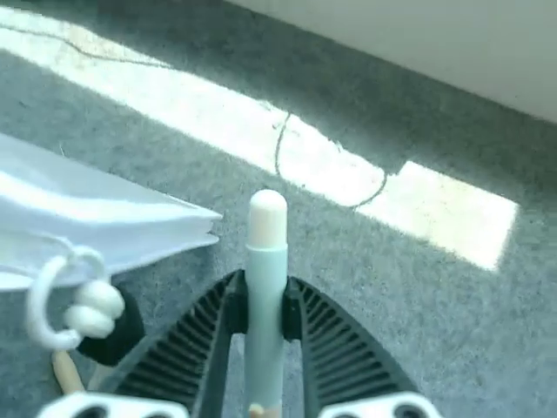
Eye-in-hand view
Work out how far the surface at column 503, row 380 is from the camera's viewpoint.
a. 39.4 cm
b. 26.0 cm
b
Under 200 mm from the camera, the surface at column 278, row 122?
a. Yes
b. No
b
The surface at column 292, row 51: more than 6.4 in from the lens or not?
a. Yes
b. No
a
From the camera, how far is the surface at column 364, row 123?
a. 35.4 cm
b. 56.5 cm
a
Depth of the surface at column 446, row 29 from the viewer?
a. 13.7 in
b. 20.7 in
a
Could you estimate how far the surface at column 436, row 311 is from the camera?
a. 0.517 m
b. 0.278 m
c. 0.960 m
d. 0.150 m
b
